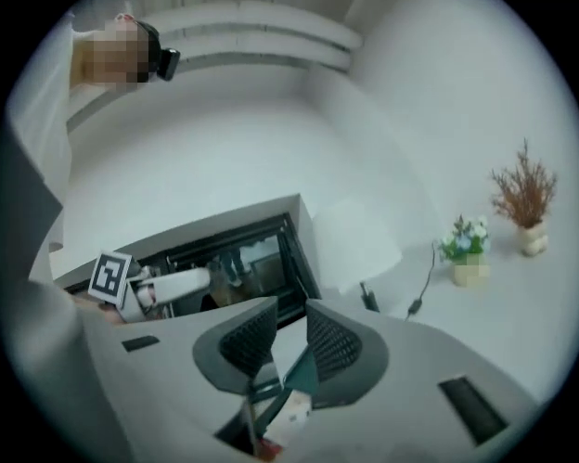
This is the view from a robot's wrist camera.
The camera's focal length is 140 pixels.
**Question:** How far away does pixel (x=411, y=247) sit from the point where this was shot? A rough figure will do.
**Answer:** approximately 0.78 m

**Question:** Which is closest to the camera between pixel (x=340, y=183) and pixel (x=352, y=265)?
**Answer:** pixel (x=352, y=265)

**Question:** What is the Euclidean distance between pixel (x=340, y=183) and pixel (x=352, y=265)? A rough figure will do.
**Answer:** approximately 0.78 m

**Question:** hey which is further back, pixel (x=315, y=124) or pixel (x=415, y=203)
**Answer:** pixel (x=315, y=124)

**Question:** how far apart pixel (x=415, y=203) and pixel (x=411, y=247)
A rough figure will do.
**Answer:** approximately 0.31 m

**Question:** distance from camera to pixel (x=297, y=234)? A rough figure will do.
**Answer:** approximately 1.00 m

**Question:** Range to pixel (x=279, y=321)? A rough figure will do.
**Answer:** approximately 1.10 m

